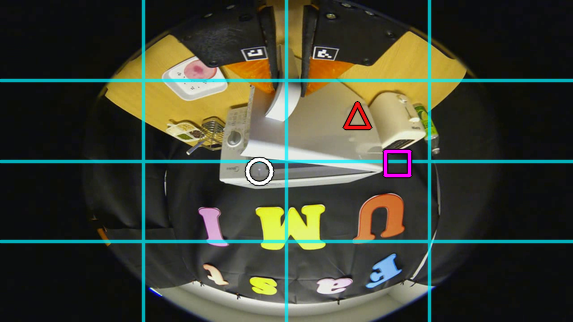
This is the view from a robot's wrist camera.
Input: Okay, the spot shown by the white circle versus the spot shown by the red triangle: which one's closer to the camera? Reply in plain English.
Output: Between the spot shown by the white circle and the spot shown by the red triangle, the one more in the foreground is the spot shown by the red triangle.
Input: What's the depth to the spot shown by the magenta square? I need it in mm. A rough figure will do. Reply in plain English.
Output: Looking through the camera, the spot shown by the magenta square is about 559mm away.
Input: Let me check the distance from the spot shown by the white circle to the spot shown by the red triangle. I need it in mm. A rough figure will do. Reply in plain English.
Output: In the real scene, the spot shown by the white circle and the spot shown by the red triangle are separated by 257mm, point to point.
